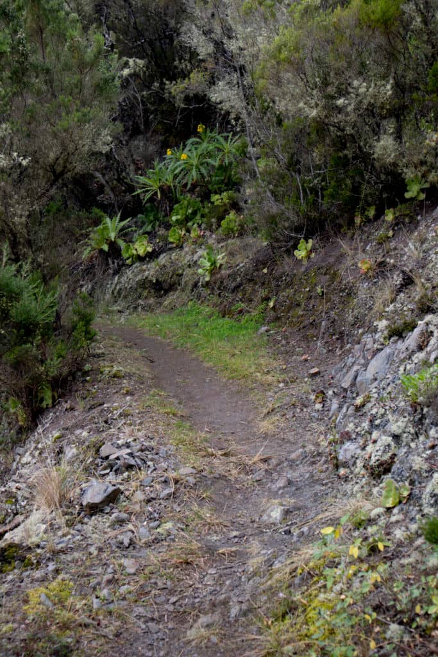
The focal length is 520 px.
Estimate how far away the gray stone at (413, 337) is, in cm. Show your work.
Edges: (425, 324), (404, 349)
True span ≈ 28.8 cm
Apparent span = √((425 - 404)² + (349 - 324)²) = 33 px
Distance from the camera = focal length · true span / apparent span = 520 · 28.8 / 33 = 453.8 cm
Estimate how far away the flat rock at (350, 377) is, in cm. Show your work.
Edges: (359, 365), (344, 389)
True span ≈ 28.1 cm
Apparent span = √((359 - 344)² + (389 - 365)²) = 28 px
Distance from the camera = focal length · true span / apparent span = 520 · 28.1 / 28 = 521.9 cm
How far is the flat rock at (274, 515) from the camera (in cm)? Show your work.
Edges: (262, 514), (287, 514)
True span ≈ 16.8 cm
Apparent span = 287 - 262 = 25 px
Distance from the camera = focal length · true span / apparent span = 520 · 16.8 / 25 = 349.4 cm
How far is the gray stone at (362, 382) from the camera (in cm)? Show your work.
Edges: (361, 370), (364, 393)
True span ≈ 21.6 cm
Apparent span = √((364 - 361)² + (393 - 370)²) = 23 px
Distance from the camera = focal length · true span / apparent span = 520 · 21.6 / 23 = 488.3 cm
